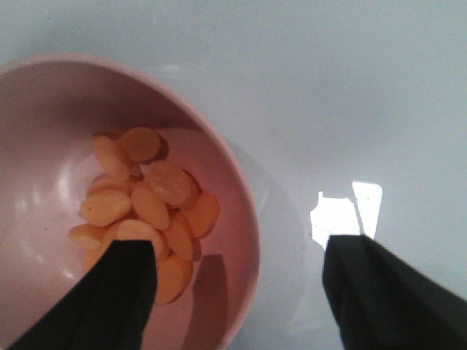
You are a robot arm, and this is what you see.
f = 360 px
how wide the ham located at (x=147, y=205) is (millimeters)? 13
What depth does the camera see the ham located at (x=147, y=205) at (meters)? 0.180
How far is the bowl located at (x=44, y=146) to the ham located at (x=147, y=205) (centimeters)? 5.5
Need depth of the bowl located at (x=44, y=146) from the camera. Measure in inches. 6.7
